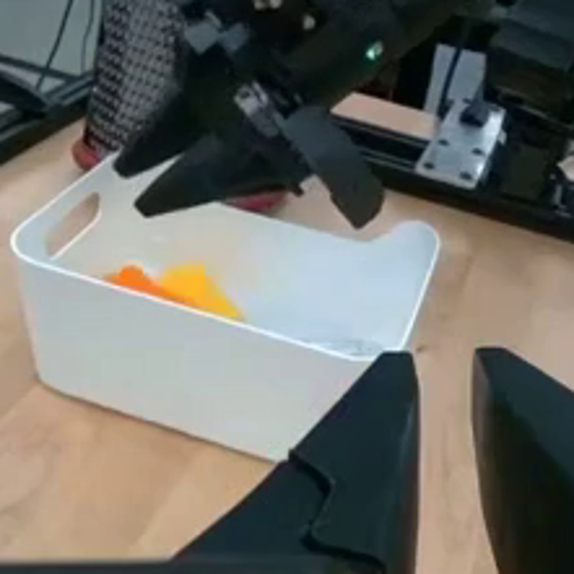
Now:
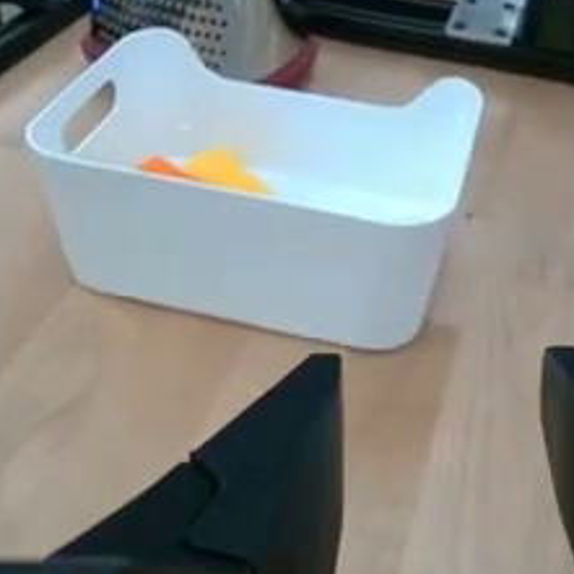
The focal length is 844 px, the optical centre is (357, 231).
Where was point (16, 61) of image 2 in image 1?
[8, 158]
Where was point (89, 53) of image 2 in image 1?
[79, 159]
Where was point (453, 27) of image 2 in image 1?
[422, 166]
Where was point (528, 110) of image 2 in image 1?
[485, 251]
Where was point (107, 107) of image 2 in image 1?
[90, 217]
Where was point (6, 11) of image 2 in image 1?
[4, 111]
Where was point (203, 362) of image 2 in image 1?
[151, 471]
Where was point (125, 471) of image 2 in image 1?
hidden
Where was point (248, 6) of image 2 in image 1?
hidden
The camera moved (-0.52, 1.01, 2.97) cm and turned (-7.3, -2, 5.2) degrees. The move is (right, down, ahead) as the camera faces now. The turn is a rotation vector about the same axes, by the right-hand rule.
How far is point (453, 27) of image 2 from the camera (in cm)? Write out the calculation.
Same point in image 1: (422, 166)
Lens distortion: small
Without the rotation = (422, 166) rotated by (7.3, 2, -5.2) degrees = (442, 49)
Parallax in y = 49 - 27 = 22 px
Pixels from centre = 49 - 231 = -182 px
Depth = (focal length * move down - pixels from centre * move ahead) / parallax = (844 * 1.01 - (-182) * 2.97) / 22 = (852.44 - (-540.54)) / 22 = 1392.98 / 22 = 63.3 cm
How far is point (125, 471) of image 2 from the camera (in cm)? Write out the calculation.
Same point in image 1: hidden, so can't triangulate
Depth: about 33.2 cm
